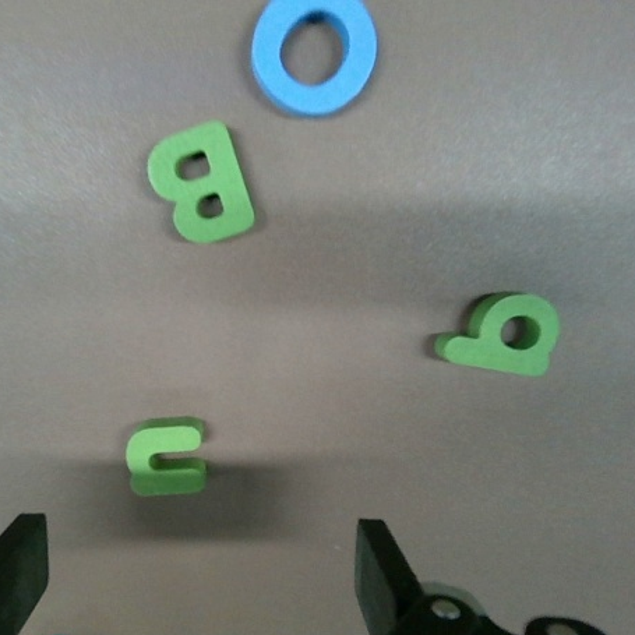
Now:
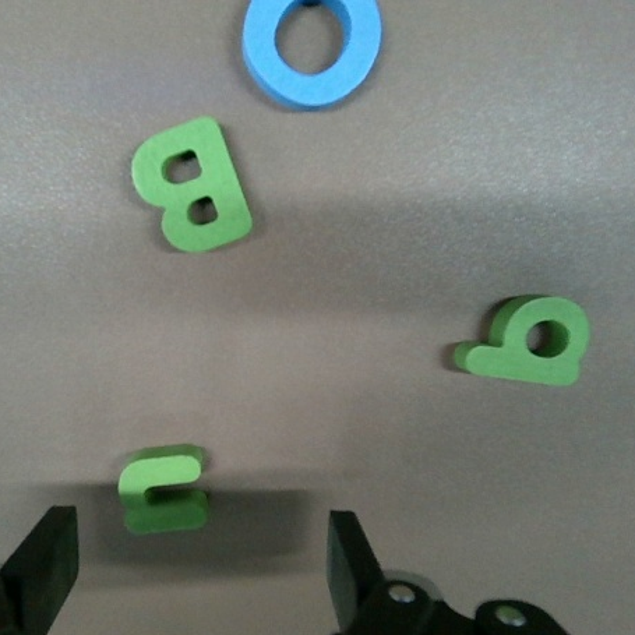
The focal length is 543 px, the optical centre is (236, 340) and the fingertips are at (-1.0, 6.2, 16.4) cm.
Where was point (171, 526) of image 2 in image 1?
[172, 490]
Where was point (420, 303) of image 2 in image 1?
[406, 296]
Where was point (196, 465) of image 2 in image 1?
[197, 435]
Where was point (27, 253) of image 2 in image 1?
[51, 238]
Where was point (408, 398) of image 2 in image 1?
[392, 383]
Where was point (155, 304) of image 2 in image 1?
[165, 289]
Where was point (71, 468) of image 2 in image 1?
[82, 435]
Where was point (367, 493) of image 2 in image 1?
[352, 468]
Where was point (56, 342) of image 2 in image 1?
[74, 320]
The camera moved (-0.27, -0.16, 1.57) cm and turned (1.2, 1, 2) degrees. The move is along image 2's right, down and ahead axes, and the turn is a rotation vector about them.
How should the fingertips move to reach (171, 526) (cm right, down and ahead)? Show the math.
In image 1: (172, 490)
Lens distortion: small
With the camera's turn undone = (172, 490) rotated by (-1.2, -1, -2) degrees = (167, 505)
Parallax in y = 505 - 526 = -21 px
Pixels from centre = 505 - 340 = 165 px
Depth = (focal length × move down - pixels from centre × move ahead) / parallax = (543 × (-0.16) - 165 × 1.57) / (-21) = (-86.88 - 259.05) / (-21) = -345.93 / (-21) = 16.5 cm
Right of the camera = (x - centre x) × depth / focal length = (171 - 236) × 16.5 / 543 = -2.0 cm
Down from the camera = (y - centre y) × depth / focal length = (526 - 340) × 16.5 / 543 = 5.7 cm
Offset = (right, down, depth) - fingertips = (-2.0, 5.7, 16.5) - (-1.0, 6.2, 16.4) = (-1.0, -0.5, 0.1) cm
Between the fingers? yes
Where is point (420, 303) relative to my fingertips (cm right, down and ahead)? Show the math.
In image 1: (406, 296)
Lens distortion: small
With the camera's turn undone = (406, 296) rotated by (-1.2, -1, -2) degrees = (394, 302)
Parallax in x = 394 - 420 = -26 px
Pixels from centre = 394 - 236 = 158 px
Depth = (focal length × move right - pixels from centre × move ahead) / parallax = (543 × (-0.27) - 158 × 1.57) / (-26) = (-146.61 - 248.06) / (-26) = -394.67 / (-26) = 15.2 cm
Right of the camera = (x - centre x) × depth / focal length = (420 - 236) × 15.2 / 543 = 5.2 cm
Down from the camera = (y - centre y) × depth / focal length = (303 - 340) × 15.2 / 543 = -1.0 cm
Offset = (right, down, depth) - fingertips = (5.2, -1.0, 15.2) - (-1.0, 6.2, 16.4) = (6.2, -7.2, -1.2) cm
Between the fingers? no
